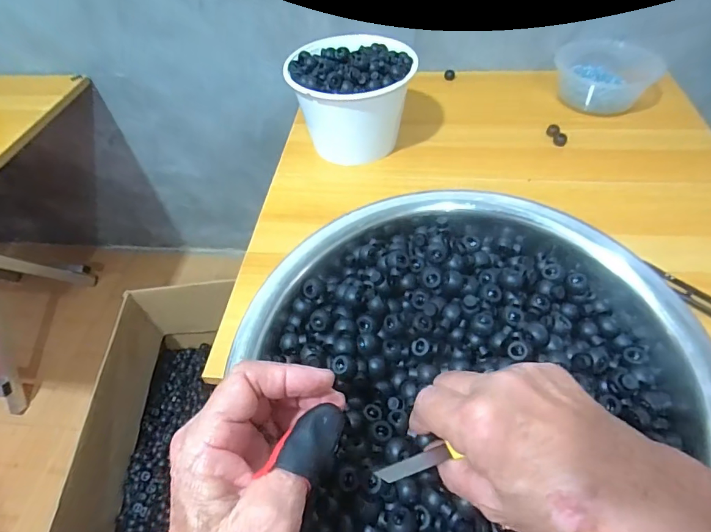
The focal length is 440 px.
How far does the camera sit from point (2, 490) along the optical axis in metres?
0.83

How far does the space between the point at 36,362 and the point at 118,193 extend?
434 mm

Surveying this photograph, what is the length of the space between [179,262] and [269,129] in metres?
0.53

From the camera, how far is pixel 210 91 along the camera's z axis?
2.690 ft

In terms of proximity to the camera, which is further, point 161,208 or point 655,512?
point 161,208

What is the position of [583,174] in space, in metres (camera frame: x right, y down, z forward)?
(0.297, -0.120, 0.570)

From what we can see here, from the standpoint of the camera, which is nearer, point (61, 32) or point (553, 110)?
point (553, 110)

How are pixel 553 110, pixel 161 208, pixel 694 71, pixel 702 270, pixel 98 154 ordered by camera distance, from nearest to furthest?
pixel 702 270 → pixel 553 110 → pixel 694 71 → pixel 98 154 → pixel 161 208

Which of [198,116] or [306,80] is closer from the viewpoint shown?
[306,80]

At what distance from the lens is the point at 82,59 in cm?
81.2

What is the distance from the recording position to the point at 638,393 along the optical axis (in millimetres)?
303

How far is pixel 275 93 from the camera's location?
2.683 ft

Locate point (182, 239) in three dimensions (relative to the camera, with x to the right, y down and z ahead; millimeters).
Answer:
(-468, -72, 1185)

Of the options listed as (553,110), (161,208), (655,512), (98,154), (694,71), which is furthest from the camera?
(161,208)

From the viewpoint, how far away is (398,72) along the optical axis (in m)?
0.51

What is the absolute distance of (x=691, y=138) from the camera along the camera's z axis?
60.1cm

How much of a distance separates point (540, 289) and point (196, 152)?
2.735 feet

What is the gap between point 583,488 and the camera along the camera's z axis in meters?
0.20

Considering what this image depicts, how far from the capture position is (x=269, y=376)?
0.765 ft

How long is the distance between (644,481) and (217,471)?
0.20m

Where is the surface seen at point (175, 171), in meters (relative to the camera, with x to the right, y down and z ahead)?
(-0.419, -0.219, 1.013)

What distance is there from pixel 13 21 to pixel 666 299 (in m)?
1.07

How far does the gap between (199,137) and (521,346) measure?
82.6 centimetres
